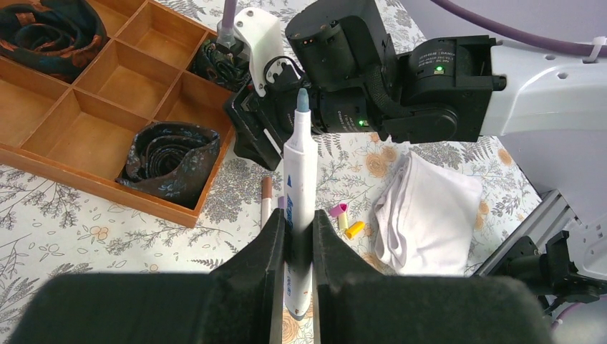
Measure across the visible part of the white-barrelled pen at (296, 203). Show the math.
Real size ≈ 1.1 cm
Edges: (285, 203), (314, 203)
Size in the image = 314 − 285 = 29 px
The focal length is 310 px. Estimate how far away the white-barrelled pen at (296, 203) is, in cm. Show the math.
Distance = focal length × real size / size in the image = 310 × 1.1 / 29 = 11.8 cm
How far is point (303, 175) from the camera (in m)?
0.11
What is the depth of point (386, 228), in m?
0.45
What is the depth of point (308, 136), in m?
0.11
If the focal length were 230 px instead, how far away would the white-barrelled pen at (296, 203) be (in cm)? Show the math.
Distance = focal length × real size / size in the image = 230 × 1.1 / 29 = 8.7 cm
